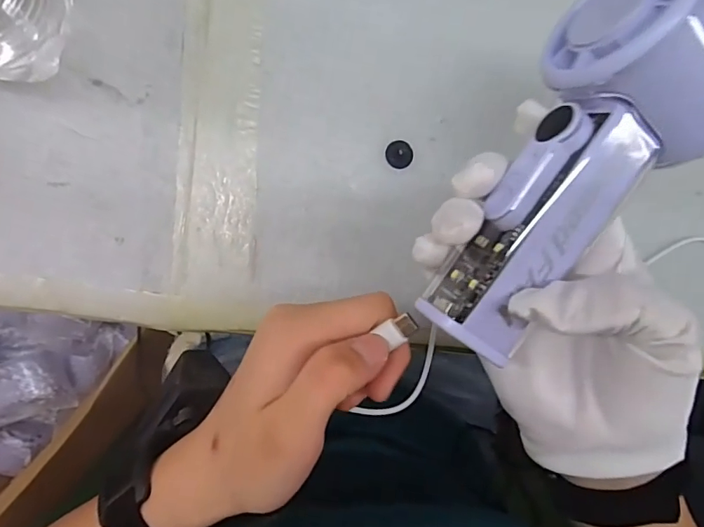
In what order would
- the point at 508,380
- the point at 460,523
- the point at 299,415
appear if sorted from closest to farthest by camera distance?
the point at 299,415, the point at 508,380, the point at 460,523

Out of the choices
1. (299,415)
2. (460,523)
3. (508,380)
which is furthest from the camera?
(460,523)

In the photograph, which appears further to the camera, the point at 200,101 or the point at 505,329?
the point at 200,101

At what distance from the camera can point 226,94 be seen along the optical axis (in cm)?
25.5

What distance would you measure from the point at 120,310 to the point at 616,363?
230mm

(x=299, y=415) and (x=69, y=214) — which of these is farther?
(x=69, y=214)

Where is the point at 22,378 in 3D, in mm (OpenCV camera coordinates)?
(-439, 153, 649)

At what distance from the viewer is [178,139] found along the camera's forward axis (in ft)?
0.830

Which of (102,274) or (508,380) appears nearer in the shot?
(508,380)

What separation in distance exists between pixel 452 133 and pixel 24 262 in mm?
233

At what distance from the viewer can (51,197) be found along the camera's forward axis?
0.245 metres

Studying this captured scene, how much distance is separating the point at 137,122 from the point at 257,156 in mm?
63

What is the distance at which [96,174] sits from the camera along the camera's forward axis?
0.248 meters

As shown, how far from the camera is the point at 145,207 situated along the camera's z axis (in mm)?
252

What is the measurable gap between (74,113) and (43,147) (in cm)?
2.3

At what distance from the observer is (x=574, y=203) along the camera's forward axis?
173mm

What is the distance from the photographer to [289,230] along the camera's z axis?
0.264 meters

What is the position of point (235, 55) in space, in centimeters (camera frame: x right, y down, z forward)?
(-6.1, -10.9, 25.5)

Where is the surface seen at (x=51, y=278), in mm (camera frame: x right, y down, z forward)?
(-152, 8, 247)

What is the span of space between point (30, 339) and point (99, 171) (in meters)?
0.605

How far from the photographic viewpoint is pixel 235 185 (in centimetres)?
25.7

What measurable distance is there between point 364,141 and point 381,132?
10 millimetres

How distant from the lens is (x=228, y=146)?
0.837 feet
